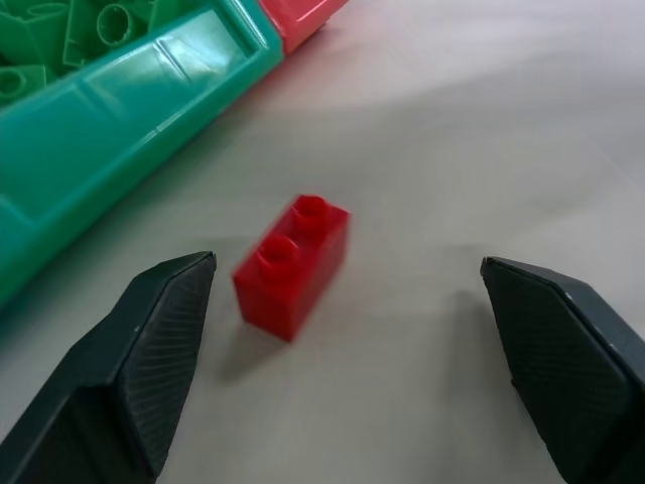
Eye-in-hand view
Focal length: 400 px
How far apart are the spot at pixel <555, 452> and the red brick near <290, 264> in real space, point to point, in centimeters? 6.4cm
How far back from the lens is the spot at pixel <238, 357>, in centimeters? 10.7cm
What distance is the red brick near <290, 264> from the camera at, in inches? 3.8in
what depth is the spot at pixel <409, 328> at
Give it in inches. 4.4in
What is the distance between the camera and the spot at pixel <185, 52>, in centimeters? 13.1cm
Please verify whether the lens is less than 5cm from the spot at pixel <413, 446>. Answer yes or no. no
